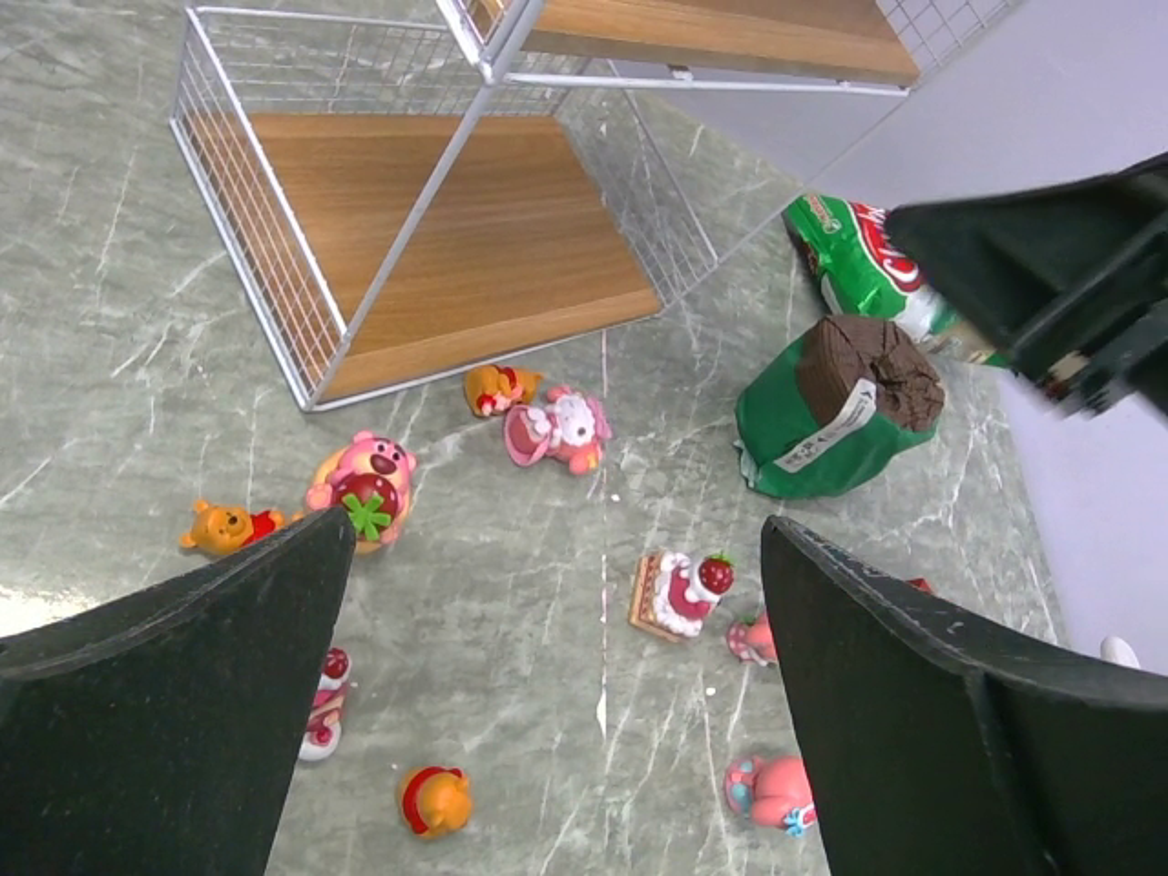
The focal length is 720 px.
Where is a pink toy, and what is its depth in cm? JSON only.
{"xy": [566, 429], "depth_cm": 44.4}
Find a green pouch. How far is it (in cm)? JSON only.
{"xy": [849, 396], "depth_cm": 49.7}
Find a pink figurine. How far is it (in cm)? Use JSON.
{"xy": [749, 639], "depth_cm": 47.4}
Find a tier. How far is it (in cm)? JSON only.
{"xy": [800, 37], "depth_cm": 32.2}
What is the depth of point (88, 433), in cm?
33.3
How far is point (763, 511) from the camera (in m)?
0.567
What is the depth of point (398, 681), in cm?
36.7
